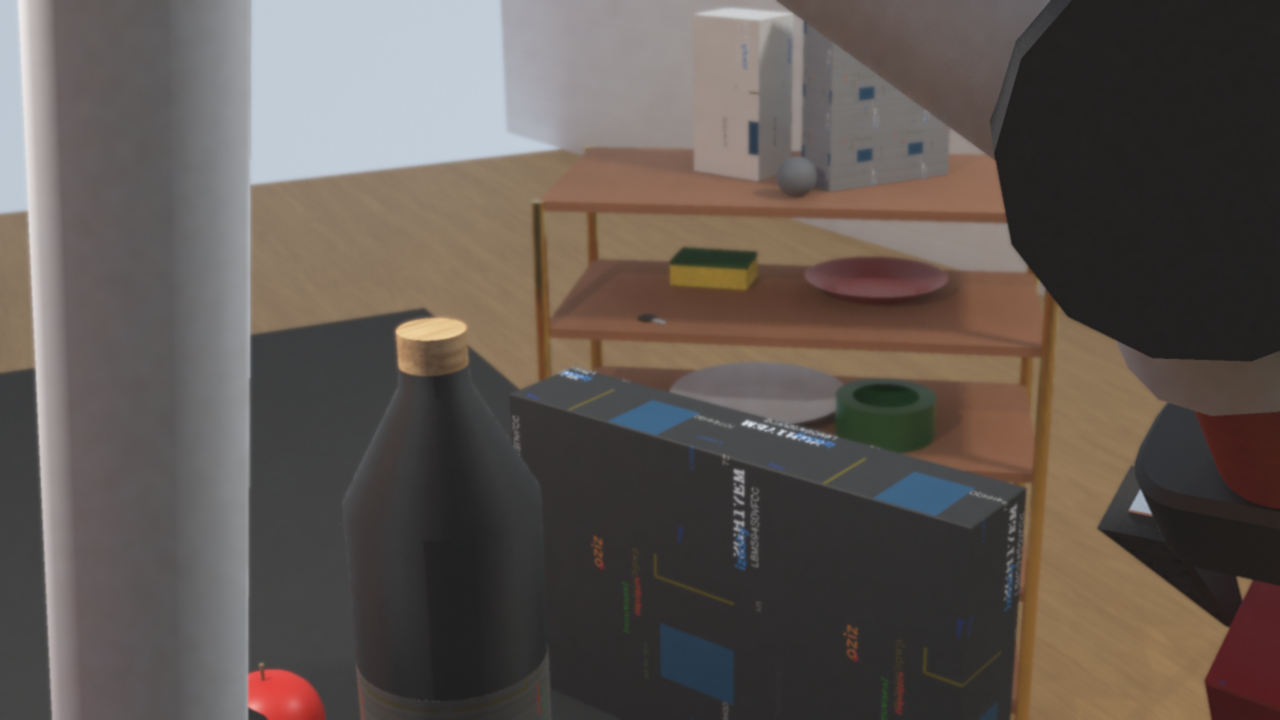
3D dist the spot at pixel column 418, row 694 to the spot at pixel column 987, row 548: 28.6 cm
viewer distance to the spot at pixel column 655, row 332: 172.7 cm
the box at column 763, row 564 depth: 84.5 cm
